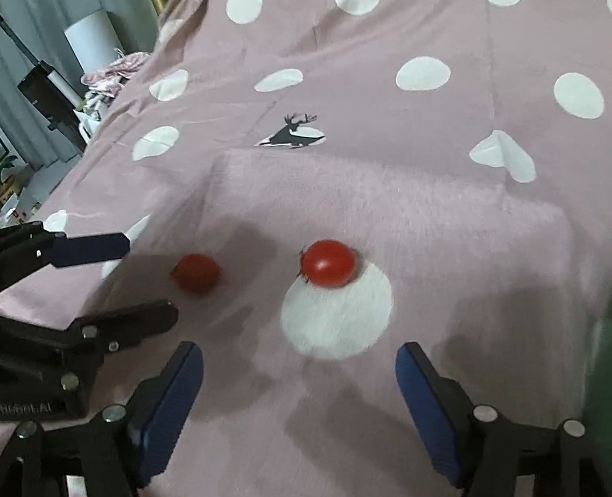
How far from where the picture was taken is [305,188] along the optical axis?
9.63 inches

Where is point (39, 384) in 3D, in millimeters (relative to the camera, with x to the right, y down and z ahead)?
(-98, 48, 83)

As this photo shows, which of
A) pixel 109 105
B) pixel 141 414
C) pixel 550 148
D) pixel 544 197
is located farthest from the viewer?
pixel 109 105

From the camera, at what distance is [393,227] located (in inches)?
8.36

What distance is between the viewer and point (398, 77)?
0.358 m

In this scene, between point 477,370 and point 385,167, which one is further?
point 385,167

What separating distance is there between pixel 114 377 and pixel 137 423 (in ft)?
0.548

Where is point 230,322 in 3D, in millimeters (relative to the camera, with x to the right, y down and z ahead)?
(-49, 48, 207)

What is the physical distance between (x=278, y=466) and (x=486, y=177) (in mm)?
217

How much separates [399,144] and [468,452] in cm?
26.3

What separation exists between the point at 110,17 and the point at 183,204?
3.798 ft

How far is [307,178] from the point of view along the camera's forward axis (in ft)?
0.801

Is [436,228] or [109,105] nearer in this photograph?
[436,228]

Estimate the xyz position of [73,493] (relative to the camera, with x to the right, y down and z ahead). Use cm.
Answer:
(-13.5, 14.0, 11.3)

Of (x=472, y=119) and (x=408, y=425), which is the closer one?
(x=408, y=425)

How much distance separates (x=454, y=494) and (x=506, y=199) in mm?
170

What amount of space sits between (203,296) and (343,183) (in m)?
0.128

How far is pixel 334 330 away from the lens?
0.188 metres

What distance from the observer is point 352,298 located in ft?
0.649

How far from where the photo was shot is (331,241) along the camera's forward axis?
0.656 ft

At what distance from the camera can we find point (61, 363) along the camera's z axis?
0.318ft

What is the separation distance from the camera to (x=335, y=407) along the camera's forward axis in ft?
0.520

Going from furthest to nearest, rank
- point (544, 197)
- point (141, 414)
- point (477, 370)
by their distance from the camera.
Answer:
1. point (544, 197)
2. point (477, 370)
3. point (141, 414)
